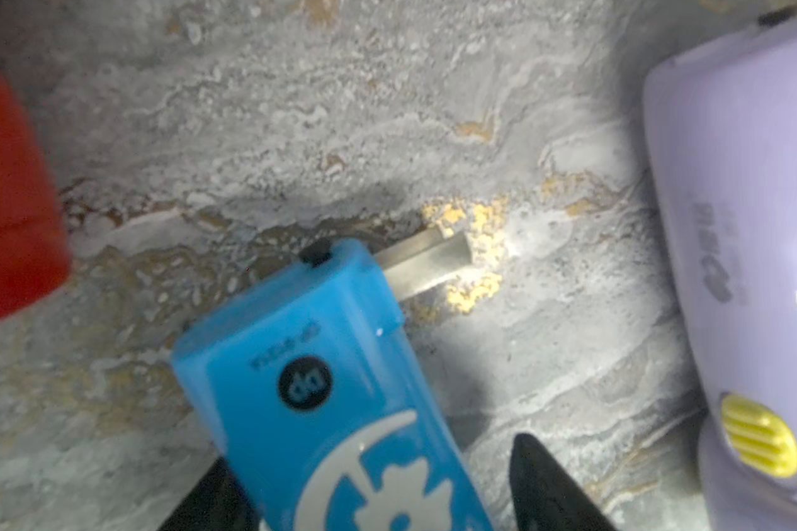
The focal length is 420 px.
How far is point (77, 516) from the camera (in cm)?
8.9
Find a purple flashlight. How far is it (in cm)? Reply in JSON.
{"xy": [792, 256], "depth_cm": 7.3}
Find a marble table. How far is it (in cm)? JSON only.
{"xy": [314, 60], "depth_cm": 7.8}
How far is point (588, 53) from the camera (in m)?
0.087
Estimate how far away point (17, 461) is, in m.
0.084
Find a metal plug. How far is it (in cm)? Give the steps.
Pixel: (422, 262)
Opposite edges: (415, 234), (439, 284)
Size in pixels = √((439 - 415)² + (284 - 234)²) = 55 px
Physical size ≈ 1.1 cm
Depth = focal length · physical size / size in pixels = 420 · 1.1 / 55 = 8.4 cm
